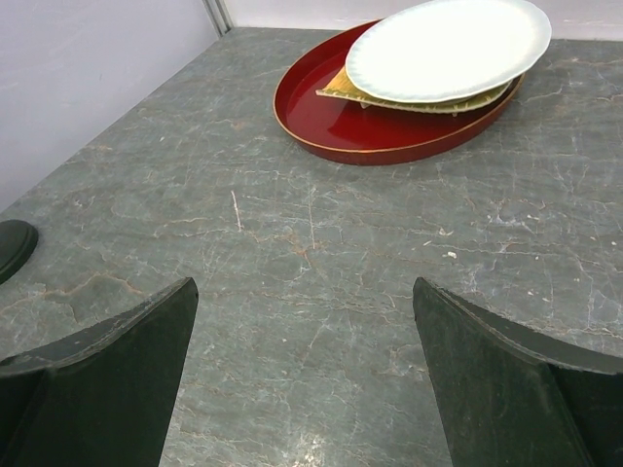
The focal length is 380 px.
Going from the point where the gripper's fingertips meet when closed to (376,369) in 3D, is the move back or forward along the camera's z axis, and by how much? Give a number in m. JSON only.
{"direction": "forward", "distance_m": 0.128}

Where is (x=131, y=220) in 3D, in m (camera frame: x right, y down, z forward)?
(-0.218, -0.017, 0.465)

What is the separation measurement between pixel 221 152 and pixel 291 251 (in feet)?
0.692

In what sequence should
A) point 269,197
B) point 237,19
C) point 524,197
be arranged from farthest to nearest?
1. point 237,19
2. point 269,197
3. point 524,197

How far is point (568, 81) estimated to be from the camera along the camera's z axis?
41.3cm

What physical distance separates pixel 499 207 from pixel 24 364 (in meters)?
0.347

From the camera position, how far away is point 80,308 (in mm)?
394

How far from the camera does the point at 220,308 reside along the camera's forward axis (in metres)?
0.346

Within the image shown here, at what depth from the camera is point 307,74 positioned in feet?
1.827

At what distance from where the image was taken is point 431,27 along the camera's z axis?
18.02 inches

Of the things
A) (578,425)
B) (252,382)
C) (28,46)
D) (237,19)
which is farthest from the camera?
(237,19)

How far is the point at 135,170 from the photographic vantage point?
53.3cm

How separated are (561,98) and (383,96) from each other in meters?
0.194

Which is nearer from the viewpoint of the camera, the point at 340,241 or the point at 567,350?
the point at 567,350

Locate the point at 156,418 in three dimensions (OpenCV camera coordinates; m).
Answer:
(-0.045, 0.054, 0.110)

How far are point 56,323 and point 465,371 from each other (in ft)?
1.386

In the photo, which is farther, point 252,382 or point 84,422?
point 252,382

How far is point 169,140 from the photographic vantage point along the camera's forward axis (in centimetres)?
56.0

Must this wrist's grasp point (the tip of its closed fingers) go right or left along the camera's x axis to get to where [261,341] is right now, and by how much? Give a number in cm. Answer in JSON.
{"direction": "left", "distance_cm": 3.8}

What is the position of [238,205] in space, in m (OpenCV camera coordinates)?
(-0.081, -0.032, 0.429)

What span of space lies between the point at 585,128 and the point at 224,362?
1.309 feet

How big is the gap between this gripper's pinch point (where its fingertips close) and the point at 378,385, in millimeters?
156

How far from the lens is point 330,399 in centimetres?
27.2

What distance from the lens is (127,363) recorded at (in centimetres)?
9.3

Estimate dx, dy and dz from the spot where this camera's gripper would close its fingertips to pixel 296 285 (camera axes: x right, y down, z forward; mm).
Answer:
(-10, 25, 191)

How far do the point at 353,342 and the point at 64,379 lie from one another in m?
0.244
